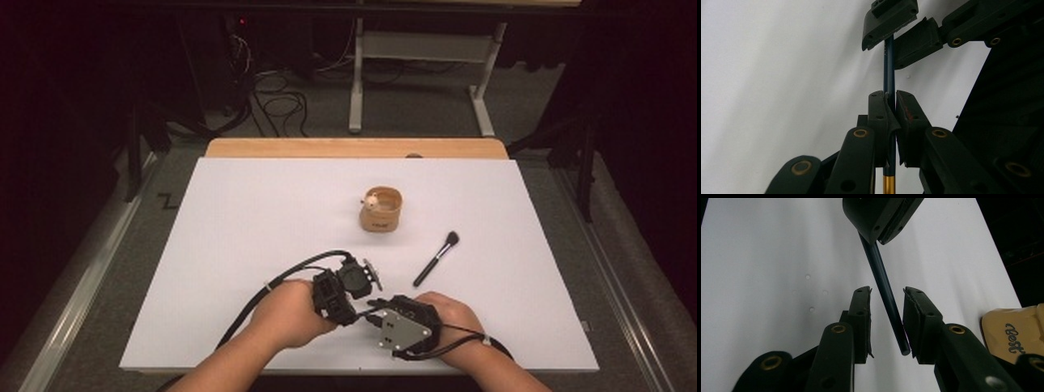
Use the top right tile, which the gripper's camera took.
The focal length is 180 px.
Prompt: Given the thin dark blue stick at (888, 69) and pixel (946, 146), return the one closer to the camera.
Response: Going with pixel (946, 146).

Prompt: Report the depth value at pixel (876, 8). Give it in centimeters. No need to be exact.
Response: It's about 10cm away.

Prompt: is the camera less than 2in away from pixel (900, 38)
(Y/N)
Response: N

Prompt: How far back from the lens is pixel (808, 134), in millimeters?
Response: It's about 154mm away.

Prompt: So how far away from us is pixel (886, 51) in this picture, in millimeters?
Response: Approximately 101mm.

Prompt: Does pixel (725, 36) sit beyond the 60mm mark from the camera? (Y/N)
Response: Y

